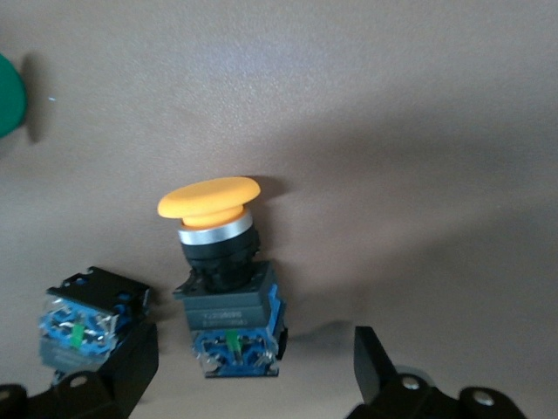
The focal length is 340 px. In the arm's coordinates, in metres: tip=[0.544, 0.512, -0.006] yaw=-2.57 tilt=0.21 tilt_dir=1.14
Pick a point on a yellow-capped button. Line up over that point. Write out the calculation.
Yellow-capped button: at (207, 204)
Going straight down, the gripper lands at: (258, 333)
Gap right in the image ~ -0.007 m
Gap up in the image ~ 0.072 m
Image right, in the arm's axes = (cos(yaw), sin(yaw)) = (cos(-2.57), sin(-2.57)) = (-0.841, -0.541)
Image up, in the arm's axes = (-sin(yaw), cos(yaw)) = (0.541, -0.841)
Move = gap right * image right + gap up * image up = -0.007 * (-0.841, -0.541) + 0.072 * (0.541, -0.841) = (0.045, -0.057) m
Goal = tip + move = (0.544, 0.512) + (0.045, -0.057) = (0.589, 0.455) m
Length of the move = sqrt(0.045**2 + (-0.057)**2) = 0.073 m
Lined up already (within 0.02 m)? 0.073 >= 0.02, so no
